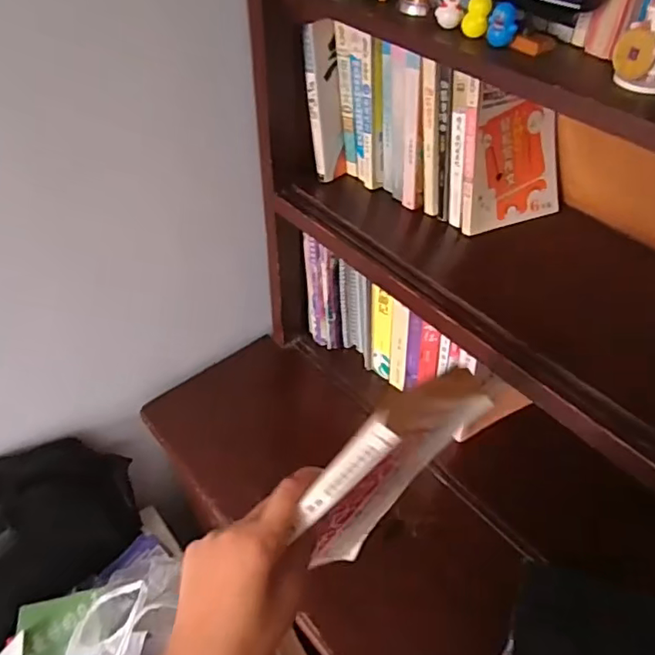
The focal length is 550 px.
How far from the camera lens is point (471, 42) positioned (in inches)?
18.81

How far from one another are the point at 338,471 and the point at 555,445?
0.537 m

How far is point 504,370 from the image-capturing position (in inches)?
22.48

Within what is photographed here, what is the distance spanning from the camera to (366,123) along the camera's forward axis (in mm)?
707

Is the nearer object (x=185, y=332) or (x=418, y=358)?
(x=418, y=358)

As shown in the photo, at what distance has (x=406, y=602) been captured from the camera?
0.730 meters

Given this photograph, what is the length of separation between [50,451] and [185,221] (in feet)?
1.303

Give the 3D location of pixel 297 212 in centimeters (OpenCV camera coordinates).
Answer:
(-3.9, -14.9, 70.9)

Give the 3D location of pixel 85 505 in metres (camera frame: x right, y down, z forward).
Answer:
(-0.395, 0.289, 0.945)

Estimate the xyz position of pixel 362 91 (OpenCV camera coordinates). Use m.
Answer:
(0.044, -0.300, 0.684)

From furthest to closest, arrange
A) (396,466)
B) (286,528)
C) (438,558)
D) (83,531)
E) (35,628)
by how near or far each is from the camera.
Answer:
(83,531) → (35,628) → (438,558) → (396,466) → (286,528)

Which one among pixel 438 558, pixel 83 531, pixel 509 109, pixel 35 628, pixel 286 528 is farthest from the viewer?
pixel 83 531

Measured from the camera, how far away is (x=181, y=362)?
100.0 centimetres

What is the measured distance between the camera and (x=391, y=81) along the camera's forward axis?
66.3cm

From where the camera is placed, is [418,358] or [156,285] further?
[156,285]

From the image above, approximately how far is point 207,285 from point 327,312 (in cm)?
22.0

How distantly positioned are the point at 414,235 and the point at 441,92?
19.7 centimetres

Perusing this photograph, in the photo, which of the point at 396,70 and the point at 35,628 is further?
the point at 35,628

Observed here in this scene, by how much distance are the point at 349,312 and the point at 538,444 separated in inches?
14.11

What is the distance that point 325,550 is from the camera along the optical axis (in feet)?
1.763

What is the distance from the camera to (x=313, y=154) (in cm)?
74.2

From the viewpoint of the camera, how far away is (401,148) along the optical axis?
27.19 inches

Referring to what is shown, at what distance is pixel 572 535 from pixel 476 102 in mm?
590
